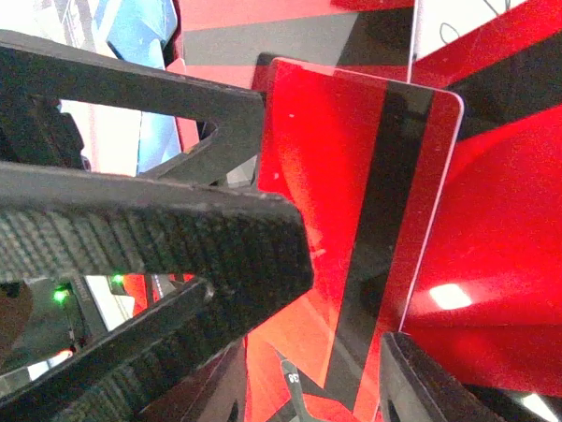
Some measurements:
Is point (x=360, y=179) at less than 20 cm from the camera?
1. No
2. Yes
2

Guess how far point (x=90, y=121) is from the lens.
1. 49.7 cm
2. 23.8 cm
2

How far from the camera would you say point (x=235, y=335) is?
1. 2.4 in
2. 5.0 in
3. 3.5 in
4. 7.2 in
1

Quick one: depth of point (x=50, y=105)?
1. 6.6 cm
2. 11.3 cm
2

